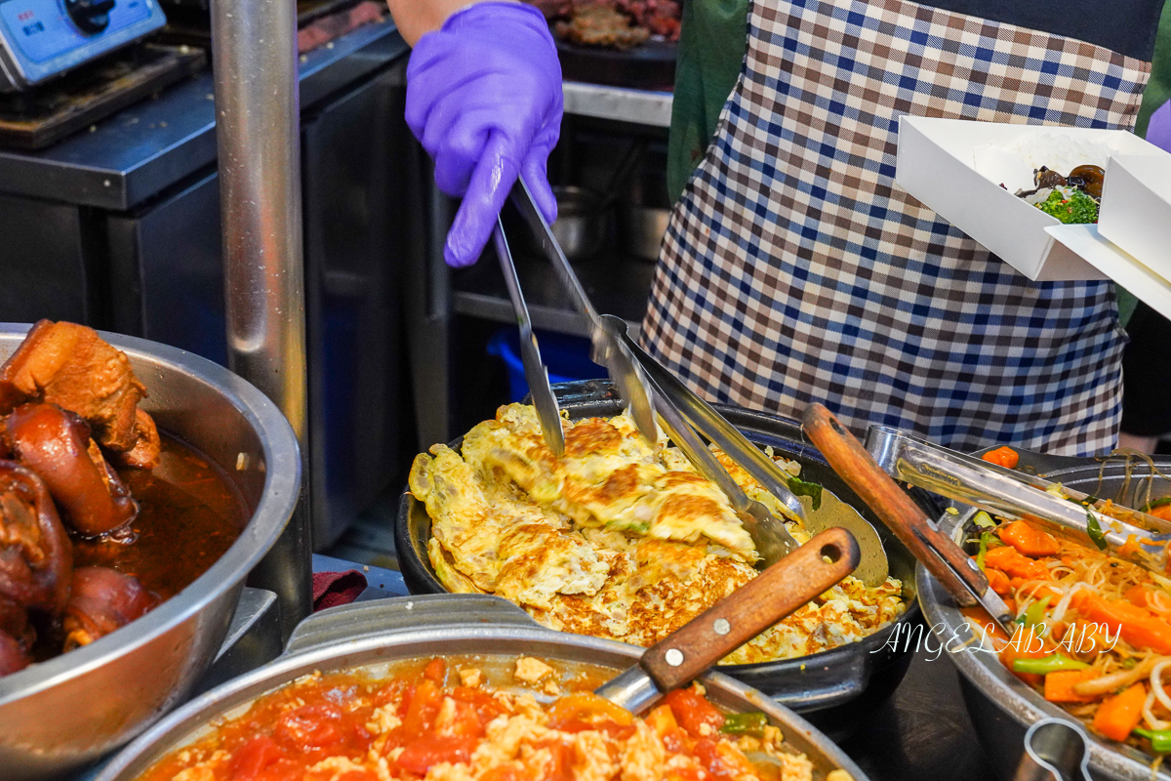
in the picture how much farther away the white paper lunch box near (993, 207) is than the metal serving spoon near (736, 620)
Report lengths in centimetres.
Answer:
That's about 21.1 centimetres.
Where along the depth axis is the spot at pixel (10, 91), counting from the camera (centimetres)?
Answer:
154.5 centimetres.
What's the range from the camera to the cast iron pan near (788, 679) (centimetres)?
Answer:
90.9 centimetres from the camera.
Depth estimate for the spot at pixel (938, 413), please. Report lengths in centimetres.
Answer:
It's roughly 141.2 centimetres from the lens.
